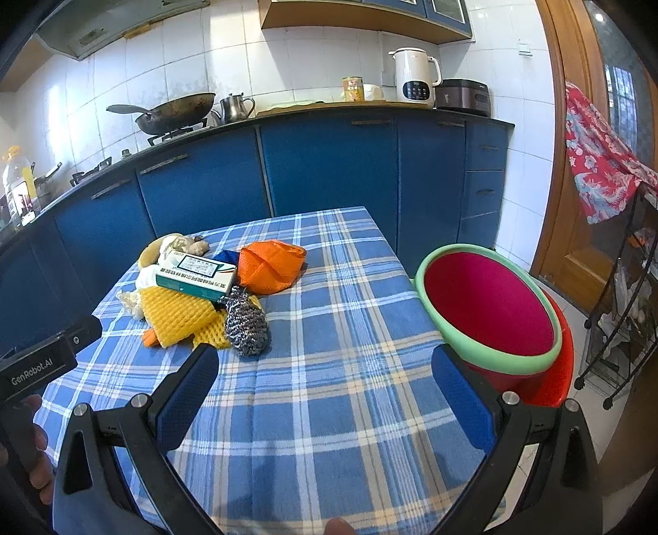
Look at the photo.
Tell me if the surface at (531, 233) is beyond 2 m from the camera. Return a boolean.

false

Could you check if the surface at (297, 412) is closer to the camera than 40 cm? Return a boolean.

true

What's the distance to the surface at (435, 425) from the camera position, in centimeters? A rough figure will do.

16 cm

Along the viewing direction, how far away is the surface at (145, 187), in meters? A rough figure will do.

0.56 m

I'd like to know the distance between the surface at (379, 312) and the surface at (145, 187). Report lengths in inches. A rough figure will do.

28 in

